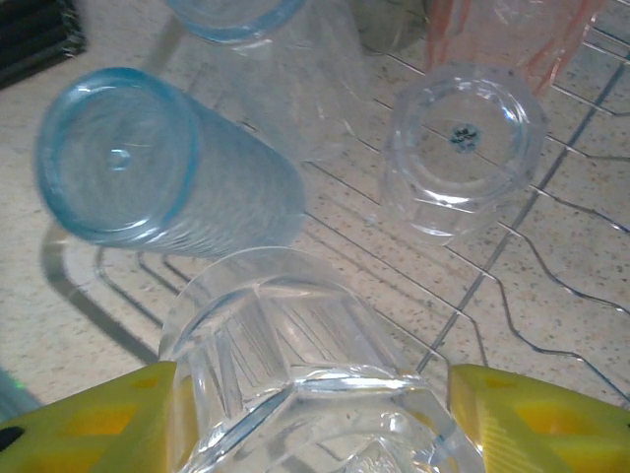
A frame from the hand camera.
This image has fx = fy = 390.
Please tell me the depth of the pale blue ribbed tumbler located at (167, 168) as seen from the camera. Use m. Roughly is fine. 0.13
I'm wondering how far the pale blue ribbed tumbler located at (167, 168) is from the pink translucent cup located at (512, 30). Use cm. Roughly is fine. 15
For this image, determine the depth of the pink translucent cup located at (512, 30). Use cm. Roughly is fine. 16
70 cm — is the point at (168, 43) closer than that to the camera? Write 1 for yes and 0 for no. 1
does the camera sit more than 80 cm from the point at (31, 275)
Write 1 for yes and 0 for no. 0
